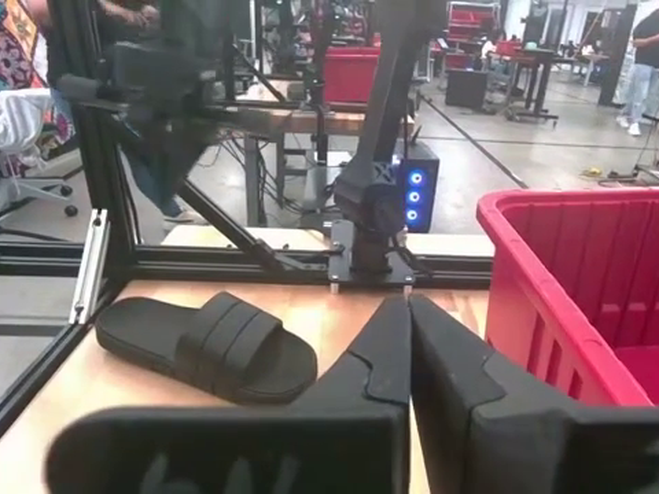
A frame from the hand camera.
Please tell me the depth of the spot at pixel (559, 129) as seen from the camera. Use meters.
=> 5.029 meters
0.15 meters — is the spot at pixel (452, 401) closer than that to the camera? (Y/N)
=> Y
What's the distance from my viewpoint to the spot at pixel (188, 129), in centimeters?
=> 40.6 centimeters
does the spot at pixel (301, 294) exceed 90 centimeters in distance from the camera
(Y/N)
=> N
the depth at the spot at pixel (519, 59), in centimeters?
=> 524.2 centimeters
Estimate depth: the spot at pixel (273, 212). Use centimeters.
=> 227.9 centimeters
